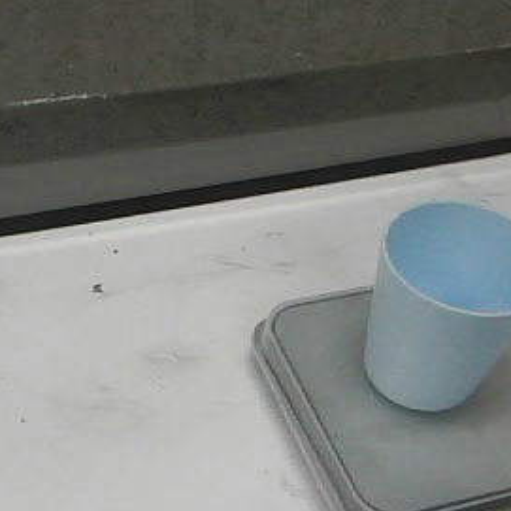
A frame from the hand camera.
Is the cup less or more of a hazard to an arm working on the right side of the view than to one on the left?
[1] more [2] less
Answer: 1
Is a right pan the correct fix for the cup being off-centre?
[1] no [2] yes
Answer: 2
